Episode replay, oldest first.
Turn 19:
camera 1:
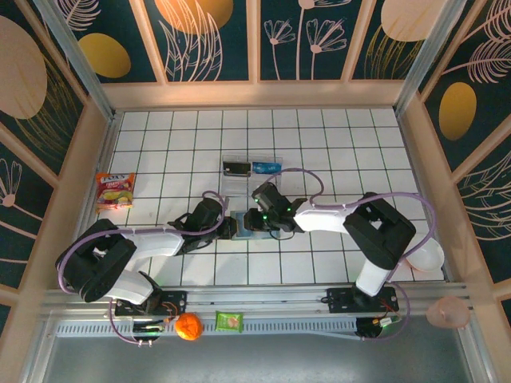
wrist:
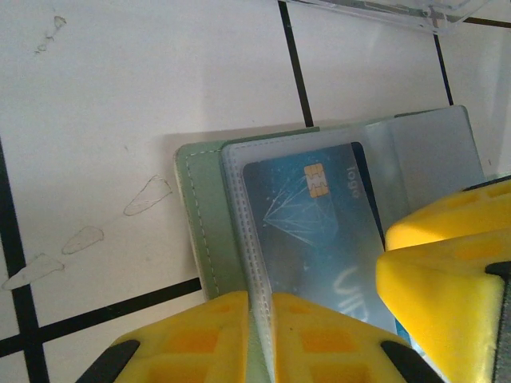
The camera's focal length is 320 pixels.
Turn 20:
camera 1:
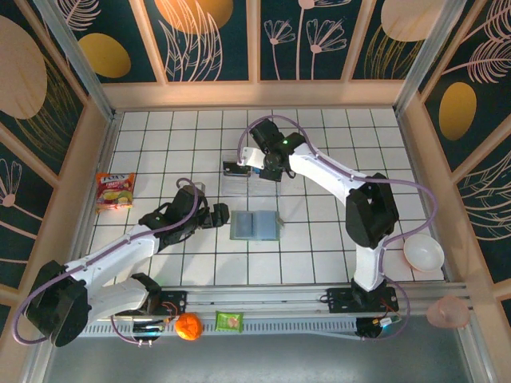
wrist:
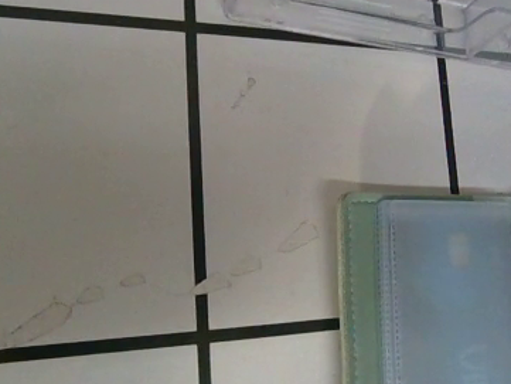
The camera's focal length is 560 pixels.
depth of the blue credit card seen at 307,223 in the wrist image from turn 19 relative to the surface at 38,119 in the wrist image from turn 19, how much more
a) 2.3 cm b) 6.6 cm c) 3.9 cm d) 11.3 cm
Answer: a) 2.3 cm
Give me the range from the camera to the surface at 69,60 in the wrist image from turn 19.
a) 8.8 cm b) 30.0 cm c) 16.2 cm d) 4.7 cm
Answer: a) 8.8 cm
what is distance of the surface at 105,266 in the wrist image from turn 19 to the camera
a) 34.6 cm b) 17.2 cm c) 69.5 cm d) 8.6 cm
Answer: d) 8.6 cm
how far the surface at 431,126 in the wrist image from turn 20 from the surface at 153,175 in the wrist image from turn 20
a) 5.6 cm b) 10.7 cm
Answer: b) 10.7 cm
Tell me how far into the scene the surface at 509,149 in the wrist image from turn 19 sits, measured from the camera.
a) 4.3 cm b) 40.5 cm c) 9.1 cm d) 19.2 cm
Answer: d) 19.2 cm
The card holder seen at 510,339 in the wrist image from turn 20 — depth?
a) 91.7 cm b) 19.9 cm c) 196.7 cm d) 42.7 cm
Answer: b) 19.9 cm
